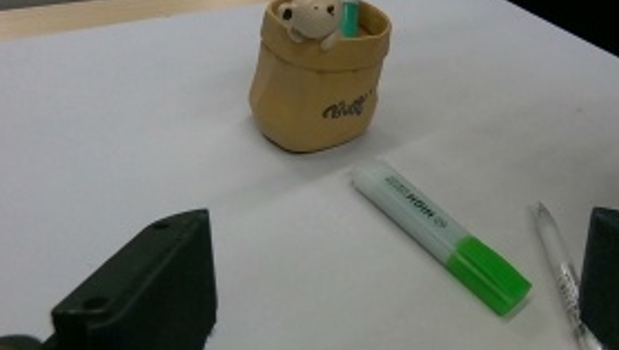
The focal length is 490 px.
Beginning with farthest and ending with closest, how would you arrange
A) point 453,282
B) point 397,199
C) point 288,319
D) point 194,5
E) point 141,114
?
point 194,5 → point 141,114 → point 397,199 → point 453,282 → point 288,319

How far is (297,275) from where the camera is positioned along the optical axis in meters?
0.242

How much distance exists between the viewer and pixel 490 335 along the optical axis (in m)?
0.224

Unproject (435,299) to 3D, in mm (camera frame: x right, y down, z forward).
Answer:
(64, 63, 238)

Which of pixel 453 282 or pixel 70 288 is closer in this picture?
pixel 70 288

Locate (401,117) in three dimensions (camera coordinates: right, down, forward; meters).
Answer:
(0.071, -0.044, 0.366)

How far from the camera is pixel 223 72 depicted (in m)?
0.384

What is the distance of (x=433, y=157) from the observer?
1.084 ft

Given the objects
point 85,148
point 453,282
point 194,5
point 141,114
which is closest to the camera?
point 453,282

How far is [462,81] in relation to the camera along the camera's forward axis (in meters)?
0.421

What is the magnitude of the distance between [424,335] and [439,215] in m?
0.072

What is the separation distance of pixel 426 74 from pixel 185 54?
7.90 inches

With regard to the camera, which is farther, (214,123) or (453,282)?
(214,123)

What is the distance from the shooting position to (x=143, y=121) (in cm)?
32.5

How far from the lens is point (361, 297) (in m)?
0.235

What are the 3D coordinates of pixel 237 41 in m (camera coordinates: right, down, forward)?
(-0.060, -0.113, 0.425)

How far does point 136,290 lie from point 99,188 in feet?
0.728

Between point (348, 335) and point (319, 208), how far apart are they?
83mm

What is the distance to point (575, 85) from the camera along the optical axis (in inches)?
17.53

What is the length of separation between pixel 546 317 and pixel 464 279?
47 mm

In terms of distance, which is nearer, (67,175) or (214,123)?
(67,175)

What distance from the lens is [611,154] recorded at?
0.361m

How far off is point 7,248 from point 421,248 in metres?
0.205
